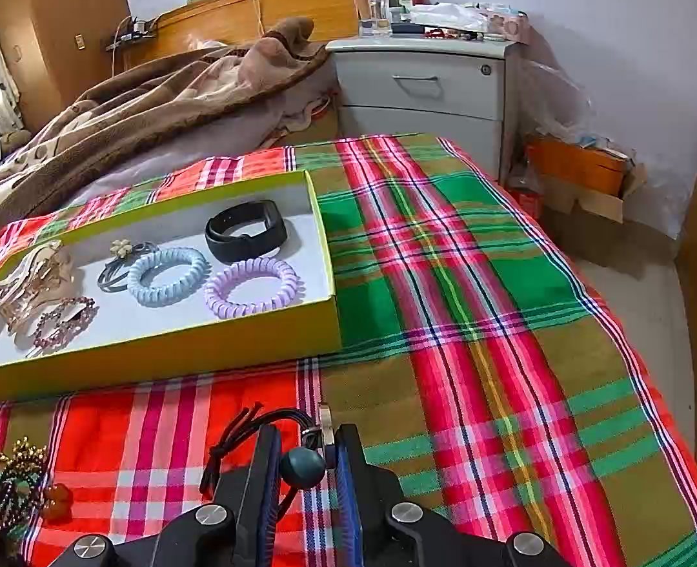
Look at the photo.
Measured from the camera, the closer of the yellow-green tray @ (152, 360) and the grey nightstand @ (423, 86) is the yellow-green tray.
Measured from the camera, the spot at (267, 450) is 9.6cm away.
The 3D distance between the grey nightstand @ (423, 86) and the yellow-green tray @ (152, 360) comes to 82.3cm.
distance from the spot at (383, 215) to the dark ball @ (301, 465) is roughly 21.2cm
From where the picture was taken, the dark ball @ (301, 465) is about 10.5cm away.
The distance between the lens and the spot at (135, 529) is 12.1cm.
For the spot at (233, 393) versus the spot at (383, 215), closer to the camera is the spot at (233, 393).
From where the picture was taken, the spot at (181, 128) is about 62.7cm away.
